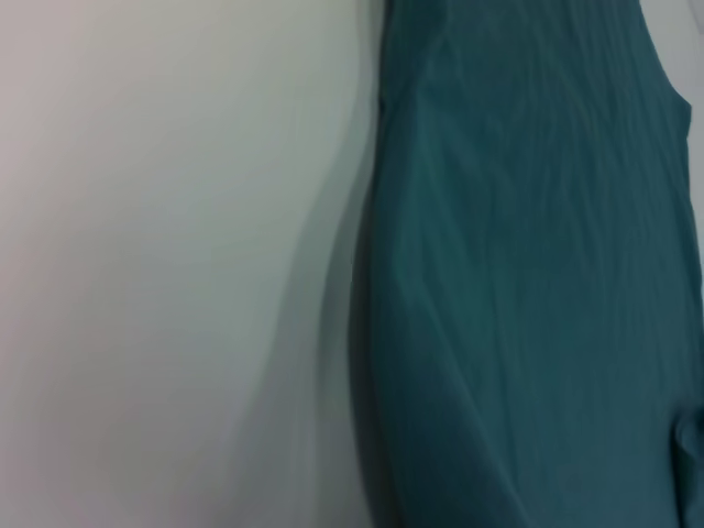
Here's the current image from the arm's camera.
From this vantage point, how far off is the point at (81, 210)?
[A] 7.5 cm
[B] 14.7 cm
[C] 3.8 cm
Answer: B
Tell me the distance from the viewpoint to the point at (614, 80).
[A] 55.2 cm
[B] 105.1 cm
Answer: A
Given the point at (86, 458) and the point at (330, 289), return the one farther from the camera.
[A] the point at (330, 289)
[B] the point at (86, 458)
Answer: A
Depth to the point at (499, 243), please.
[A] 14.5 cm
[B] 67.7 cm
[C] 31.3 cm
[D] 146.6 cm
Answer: C
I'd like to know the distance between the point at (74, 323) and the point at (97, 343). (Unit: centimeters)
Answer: 0.7 cm
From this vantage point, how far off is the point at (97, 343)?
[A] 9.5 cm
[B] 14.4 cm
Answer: B
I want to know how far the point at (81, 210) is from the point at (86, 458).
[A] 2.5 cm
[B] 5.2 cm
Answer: B
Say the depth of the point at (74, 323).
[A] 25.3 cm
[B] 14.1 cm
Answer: B
